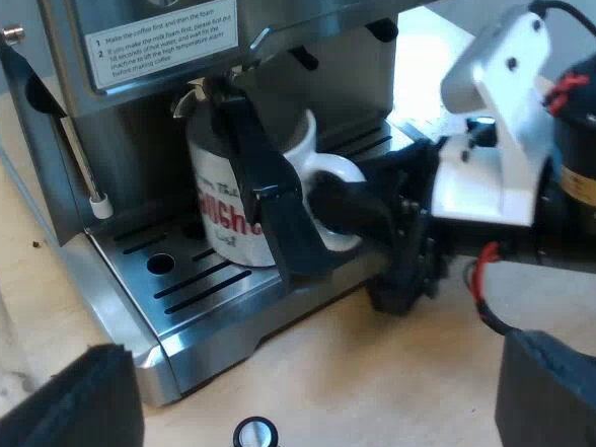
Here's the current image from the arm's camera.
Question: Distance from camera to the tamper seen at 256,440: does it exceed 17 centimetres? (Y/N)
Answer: Y

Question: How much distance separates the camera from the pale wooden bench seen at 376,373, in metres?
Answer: 0.440 metres

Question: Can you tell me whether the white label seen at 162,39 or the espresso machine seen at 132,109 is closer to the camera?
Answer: the white label

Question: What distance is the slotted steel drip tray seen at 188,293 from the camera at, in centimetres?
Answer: 41.2 centimetres

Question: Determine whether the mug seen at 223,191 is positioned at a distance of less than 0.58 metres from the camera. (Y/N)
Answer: Y

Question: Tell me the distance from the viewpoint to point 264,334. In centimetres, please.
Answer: 42.9 centimetres

